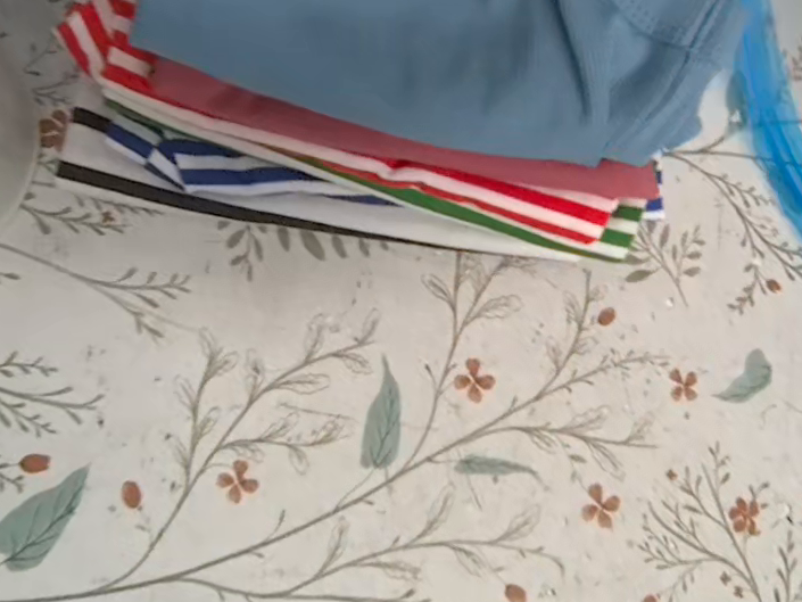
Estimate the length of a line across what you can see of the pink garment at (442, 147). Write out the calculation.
Physical size ≈ 17.0 cm
Edge pixels: (150, 82), (658, 195)
Size in the image = √((658 − 150)² + (195 − 82)²) = 520 px
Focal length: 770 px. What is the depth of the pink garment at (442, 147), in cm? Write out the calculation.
Depth = focal length × physical size / size in the image = 770 × 17.0 / 520 = 25.2 cm
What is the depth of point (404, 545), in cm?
25.9
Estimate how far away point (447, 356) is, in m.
0.277
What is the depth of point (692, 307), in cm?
30.2
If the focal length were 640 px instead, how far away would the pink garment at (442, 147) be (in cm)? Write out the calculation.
Depth = focal length × physical size / size in the image = 640 × 17.0 / 520 = 20.9 cm
